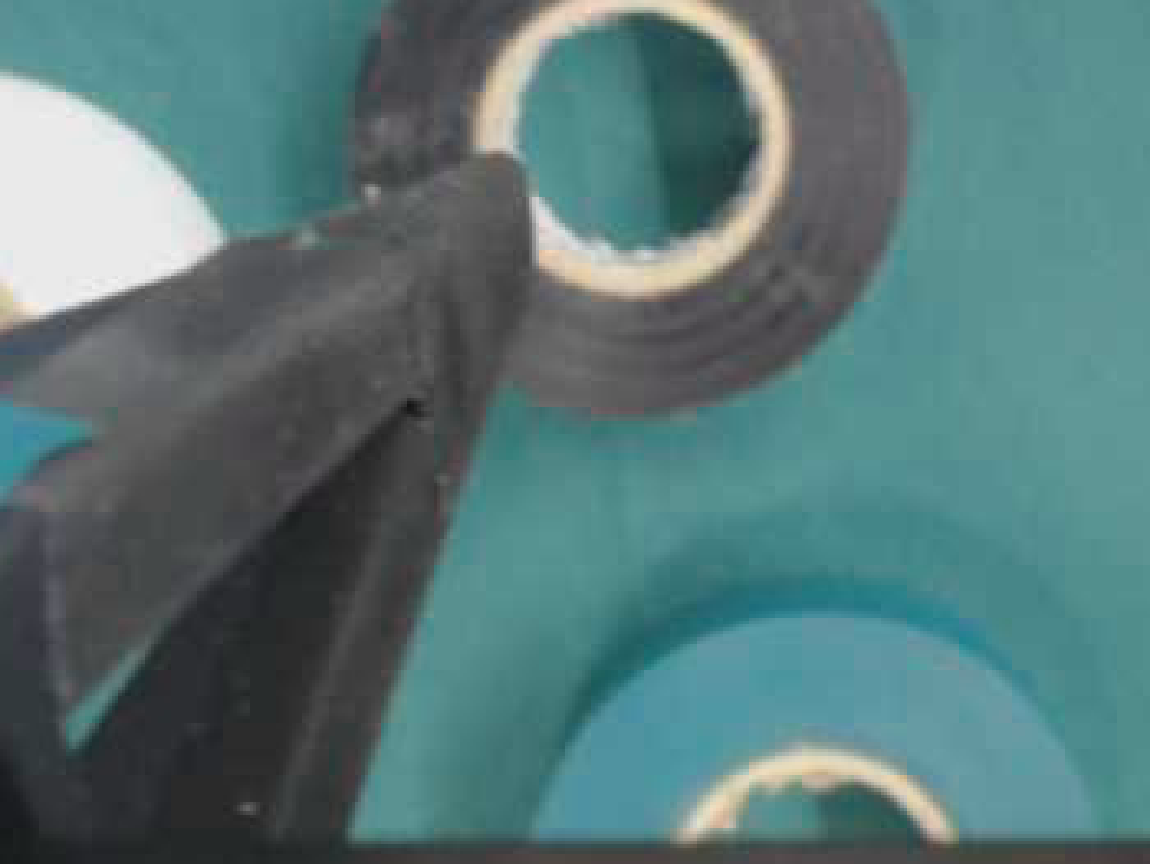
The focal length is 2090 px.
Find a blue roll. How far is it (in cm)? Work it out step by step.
Position in the image: (816, 701)
Edges: (583, 726), (1046, 726)
Size in pixels = 1046 - 583 = 463 px
Actual size ≈ 5.8 cm
Depth = focal length * actual size / size in pixels = 2090 * 5.8 / 463 = 26.2 cm
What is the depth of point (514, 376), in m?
0.256
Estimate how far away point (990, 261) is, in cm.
27.7
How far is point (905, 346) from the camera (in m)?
0.276
